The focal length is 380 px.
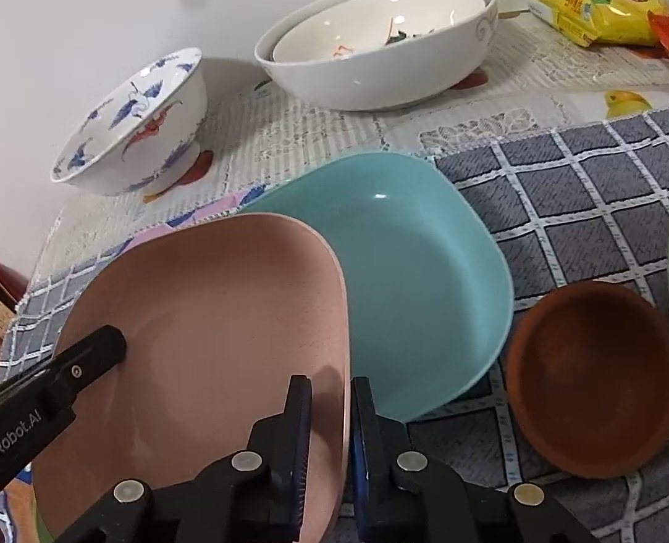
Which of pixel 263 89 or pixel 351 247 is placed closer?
pixel 351 247

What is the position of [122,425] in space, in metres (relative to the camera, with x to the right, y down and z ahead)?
(-0.101, 0.072, 0.150)

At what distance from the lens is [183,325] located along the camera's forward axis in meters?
0.17

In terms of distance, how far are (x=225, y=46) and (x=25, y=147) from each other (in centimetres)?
31.8

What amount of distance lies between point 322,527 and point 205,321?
0.10m

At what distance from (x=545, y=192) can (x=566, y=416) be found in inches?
4.76

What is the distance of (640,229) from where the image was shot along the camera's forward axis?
0.15 meters

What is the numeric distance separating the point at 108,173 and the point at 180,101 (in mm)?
80

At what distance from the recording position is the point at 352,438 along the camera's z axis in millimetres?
89

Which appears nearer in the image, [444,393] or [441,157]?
[444,393]

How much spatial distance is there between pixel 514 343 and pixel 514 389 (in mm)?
17

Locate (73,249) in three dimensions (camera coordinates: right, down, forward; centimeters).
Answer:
(-27.6, -2.7, 33.4)

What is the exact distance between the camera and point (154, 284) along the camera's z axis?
170 mm

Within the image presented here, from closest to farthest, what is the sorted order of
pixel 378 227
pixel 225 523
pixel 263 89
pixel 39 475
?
1. pixel 225 523
2. pixel 39 475
3. pixel 378 227
4. pixel 263 89

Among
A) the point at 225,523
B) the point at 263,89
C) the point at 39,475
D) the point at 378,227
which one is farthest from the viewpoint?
the point at 263,89

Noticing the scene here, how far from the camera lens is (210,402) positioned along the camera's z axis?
0.480ft

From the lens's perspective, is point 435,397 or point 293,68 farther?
point 293,68

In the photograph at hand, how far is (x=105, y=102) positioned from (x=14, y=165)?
221 millimetres

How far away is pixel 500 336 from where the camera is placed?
0.409ft

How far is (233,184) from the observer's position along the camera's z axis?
0.28m

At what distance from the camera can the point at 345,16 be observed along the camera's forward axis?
0.31m

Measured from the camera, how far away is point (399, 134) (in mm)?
233

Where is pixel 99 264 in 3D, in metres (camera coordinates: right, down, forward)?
(-0.206, -0.009, 0.288)
